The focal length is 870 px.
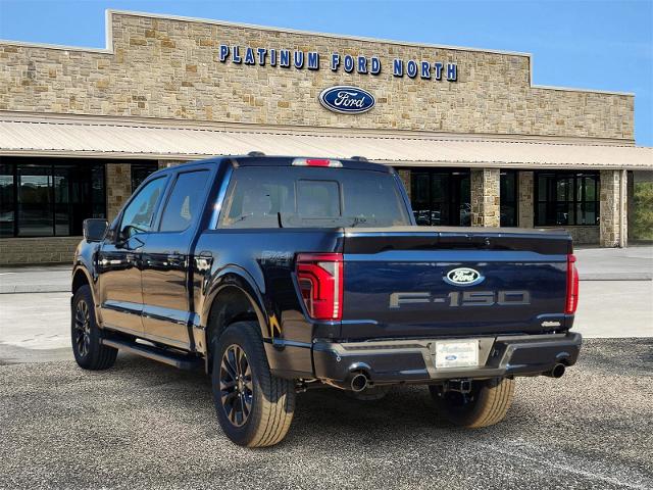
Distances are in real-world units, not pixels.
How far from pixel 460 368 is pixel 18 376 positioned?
5022mm

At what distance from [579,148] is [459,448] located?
30.4m

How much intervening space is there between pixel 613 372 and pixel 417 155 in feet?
64.7

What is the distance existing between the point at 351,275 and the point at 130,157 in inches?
736

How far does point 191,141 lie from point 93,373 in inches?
695

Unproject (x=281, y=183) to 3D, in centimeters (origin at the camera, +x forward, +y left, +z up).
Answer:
(689, 36, 49)

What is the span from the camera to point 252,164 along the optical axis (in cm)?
677

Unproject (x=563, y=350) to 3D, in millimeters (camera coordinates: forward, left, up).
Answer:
(5762, -1564, -696)

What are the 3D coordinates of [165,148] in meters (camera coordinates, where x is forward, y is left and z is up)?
(24.11, 4.43, 2.66)

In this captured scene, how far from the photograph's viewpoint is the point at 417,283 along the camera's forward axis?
532cm

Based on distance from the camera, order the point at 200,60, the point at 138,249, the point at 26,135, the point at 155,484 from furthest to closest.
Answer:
the point at 200,60, the point at 26,135, the point at 138,249, the point at 155,484

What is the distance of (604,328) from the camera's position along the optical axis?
11.9 metres

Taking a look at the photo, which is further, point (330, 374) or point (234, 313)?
point (234, 313)

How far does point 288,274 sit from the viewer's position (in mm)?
5309

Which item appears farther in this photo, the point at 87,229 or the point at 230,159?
the point at 87,229

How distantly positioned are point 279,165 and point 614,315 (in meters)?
8.04

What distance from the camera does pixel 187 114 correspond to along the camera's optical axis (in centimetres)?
2803

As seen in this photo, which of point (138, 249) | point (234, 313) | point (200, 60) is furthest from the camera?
point (200, 60)

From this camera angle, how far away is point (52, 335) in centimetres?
1155

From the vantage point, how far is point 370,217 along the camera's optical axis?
724 centimetres

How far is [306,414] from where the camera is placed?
22.4ft

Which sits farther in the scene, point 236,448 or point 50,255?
point 50,255

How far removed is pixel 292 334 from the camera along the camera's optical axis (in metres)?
5.31
